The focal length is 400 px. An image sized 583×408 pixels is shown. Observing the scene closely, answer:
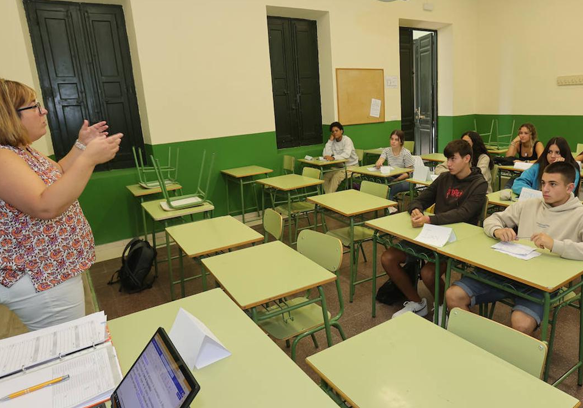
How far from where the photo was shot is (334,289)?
133 inches

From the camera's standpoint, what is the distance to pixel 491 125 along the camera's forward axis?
724 cm

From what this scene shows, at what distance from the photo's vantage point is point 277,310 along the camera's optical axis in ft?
6.34

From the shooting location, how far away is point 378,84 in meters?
6.29

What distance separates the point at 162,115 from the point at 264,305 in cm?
320

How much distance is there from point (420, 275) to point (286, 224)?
244cm

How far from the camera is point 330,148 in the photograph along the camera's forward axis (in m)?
5.73

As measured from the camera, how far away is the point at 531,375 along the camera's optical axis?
121 cm

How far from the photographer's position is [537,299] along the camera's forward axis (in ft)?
6.07

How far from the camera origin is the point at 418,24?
686 cm

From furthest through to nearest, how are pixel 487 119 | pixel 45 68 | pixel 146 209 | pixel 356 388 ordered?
1. pixel 487 119
2. pixel 45 68
3. pixel 146 209
4. pixel 356 388

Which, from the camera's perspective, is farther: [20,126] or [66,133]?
[66,133]

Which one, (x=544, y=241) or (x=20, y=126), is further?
(x=544, y=241)

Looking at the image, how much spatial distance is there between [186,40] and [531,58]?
542 cm

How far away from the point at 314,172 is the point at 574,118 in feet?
14.2

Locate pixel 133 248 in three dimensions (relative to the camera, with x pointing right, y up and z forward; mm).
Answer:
(-1418, -401, 3657)

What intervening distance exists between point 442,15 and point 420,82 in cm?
118

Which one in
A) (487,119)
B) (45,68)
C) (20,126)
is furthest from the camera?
(487,119)

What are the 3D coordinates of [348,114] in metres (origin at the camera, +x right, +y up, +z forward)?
(0.87, 1.36, 6.11)

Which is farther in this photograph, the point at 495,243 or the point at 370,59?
the point at 370,59

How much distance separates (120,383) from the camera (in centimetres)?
107

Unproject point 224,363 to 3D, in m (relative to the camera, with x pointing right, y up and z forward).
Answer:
(-0.21, -0.50, 1.26)

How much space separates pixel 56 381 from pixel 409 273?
2364mm
